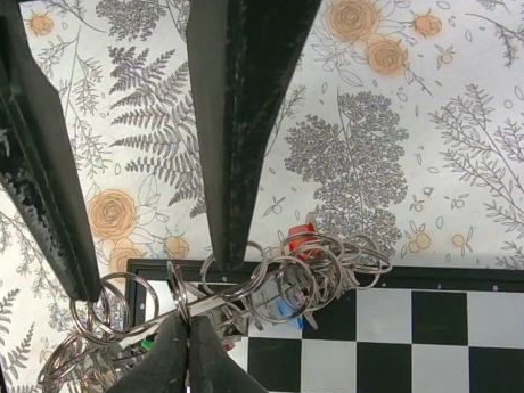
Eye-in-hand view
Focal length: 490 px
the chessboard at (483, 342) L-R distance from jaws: 19.0 centimeters to the right
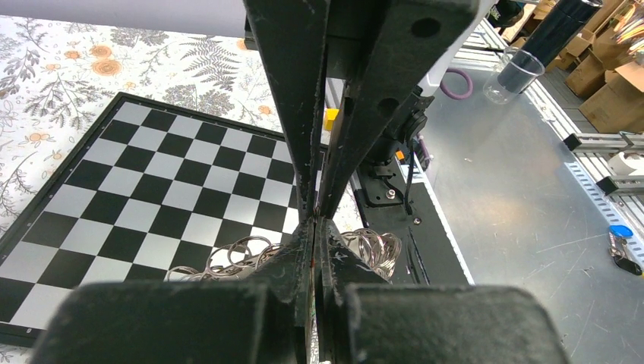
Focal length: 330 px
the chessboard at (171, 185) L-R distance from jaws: 18.1 centimeters to the left
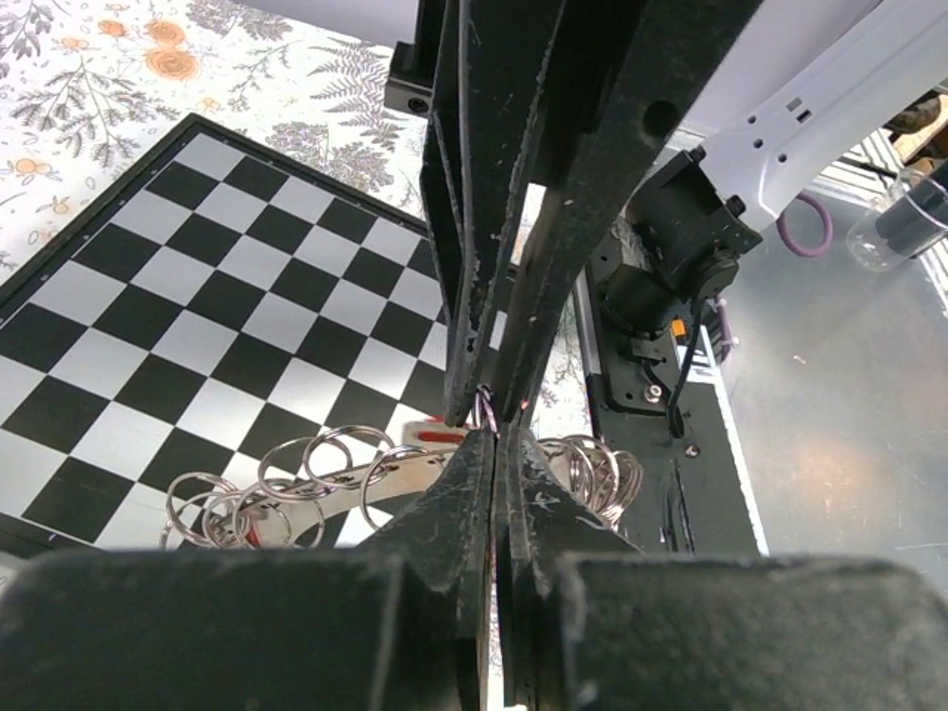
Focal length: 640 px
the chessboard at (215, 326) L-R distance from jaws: 18.0 centimeters to the left
